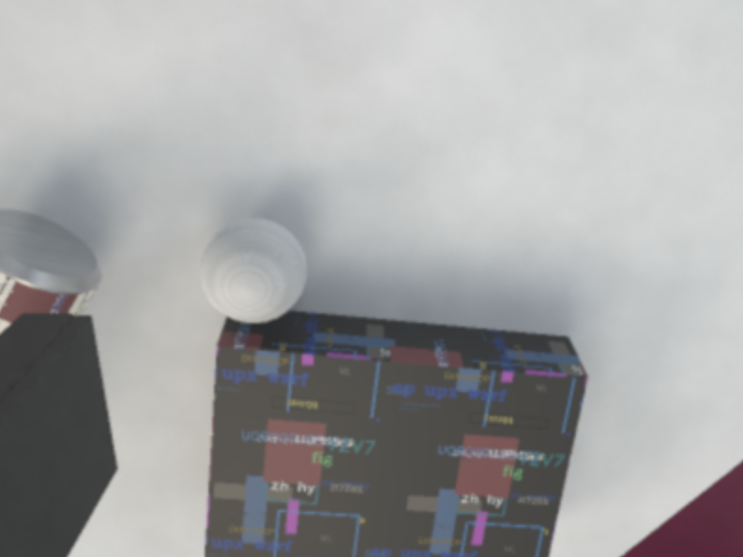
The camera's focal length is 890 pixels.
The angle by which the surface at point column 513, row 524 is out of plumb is 90 degrees.
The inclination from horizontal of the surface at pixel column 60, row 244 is 90 degrees.
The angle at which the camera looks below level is 69 degrees.
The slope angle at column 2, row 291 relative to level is 0 degrees.
